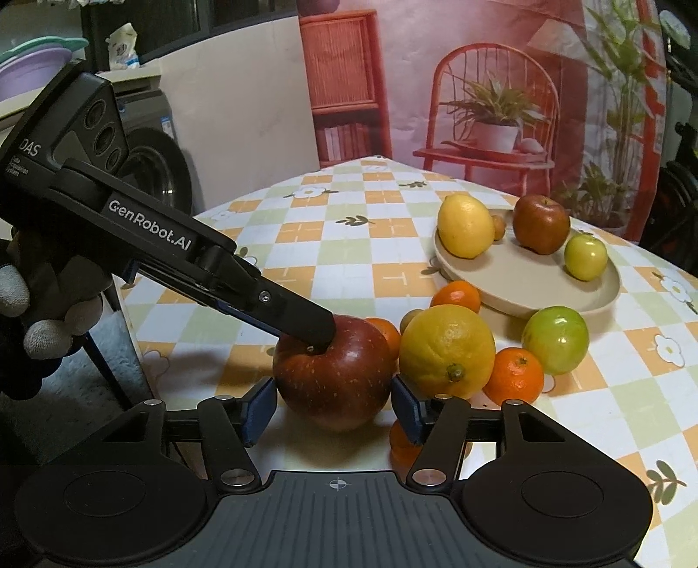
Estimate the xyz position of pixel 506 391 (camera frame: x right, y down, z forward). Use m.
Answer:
(0.093, 0.046, 0.154)

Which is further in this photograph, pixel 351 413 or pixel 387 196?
pixel 387 196

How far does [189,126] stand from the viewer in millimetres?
1109

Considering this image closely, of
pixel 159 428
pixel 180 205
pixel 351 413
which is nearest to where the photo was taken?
pixel 159 428

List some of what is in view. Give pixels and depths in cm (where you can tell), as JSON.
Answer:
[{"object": "green fruit", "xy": [556, 338], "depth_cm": 16.0}, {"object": "lemon", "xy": [447, 349], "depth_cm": 14.4}, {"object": "plate", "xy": [515, 288], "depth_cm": 25.5}, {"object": "checked table", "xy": [349, 244], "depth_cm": 35.0}, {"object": "orange", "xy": [386, 334]}]

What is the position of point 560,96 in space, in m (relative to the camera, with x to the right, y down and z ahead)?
(0.663, -0.614, 0.629)

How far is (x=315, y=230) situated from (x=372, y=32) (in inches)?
26.94

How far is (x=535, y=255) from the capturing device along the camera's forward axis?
0.291 metres

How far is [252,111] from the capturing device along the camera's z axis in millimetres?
1071

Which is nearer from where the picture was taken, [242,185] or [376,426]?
[376,426]

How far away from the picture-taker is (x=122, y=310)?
305 mm

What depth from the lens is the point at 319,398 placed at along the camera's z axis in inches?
5.02

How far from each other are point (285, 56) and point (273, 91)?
150mm

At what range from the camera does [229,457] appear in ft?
0.209

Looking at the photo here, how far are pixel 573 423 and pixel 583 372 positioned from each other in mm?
48

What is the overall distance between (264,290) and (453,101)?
886 millimetres

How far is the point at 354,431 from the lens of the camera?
0.176 metres

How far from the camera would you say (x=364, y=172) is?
570 millimetres
